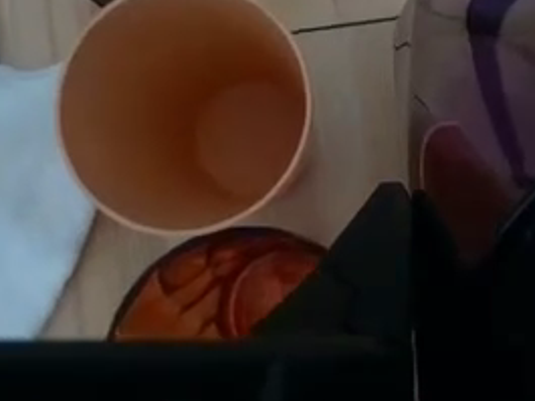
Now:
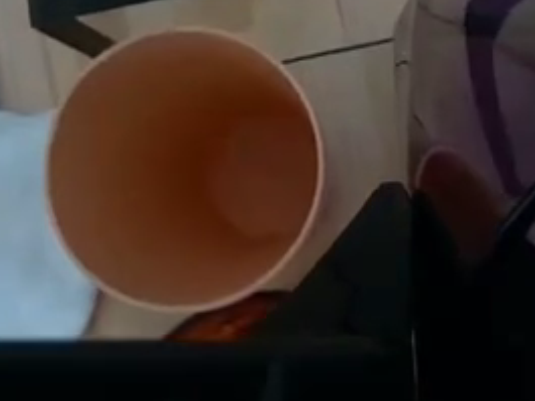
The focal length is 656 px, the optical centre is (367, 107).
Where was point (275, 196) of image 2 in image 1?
[260, 159]
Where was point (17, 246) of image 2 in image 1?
[10, 193]
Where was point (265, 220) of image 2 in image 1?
[249, 181]
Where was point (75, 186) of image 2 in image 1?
[82, 119]
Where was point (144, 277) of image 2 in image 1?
[140, 206]
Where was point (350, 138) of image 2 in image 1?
[334, 112]
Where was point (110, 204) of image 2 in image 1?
[111, 141]
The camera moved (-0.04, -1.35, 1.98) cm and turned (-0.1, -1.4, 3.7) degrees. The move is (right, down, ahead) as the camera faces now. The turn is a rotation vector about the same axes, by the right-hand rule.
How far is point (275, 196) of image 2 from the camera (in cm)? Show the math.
Same point in image 1: (260, 159)
Lens distortion: small
Corrected for the turn = (260, 159) rotated by (0.1, 1.4, -3.7) degrees = (280, 164)
Shift in y = 164 - 196 = -32 px
Pixels from centre = 164 - 107 = 57 px
Depth = (focal length * move down - pixels from centre * move ahead) / shift = (656 * (-1.35) - 57 * 1.98) / (-32) = (-885.6 - 112.86) / (-32) = -998.46 / (-32) = 31.2 cm
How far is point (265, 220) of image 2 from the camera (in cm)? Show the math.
Same point in image 1: (249, 181)
Lens distortion: small
Corrected for the turn = (249, 181) rotated by (0.1, 1.4, -3.7) degrees = (270, 186)
Shift in y = 186 - 220 = -34 px
Pixels from centre = 186 - 107 = 79 px
Depth = (focal length * move down - pixels from centre * move ahead) / shift = (656 * (-1.35) - 79 * 1.98) / (-34) = (-885.6 - 156.42) / (-34) = -1042.02 / (-34) = 30.6 cm
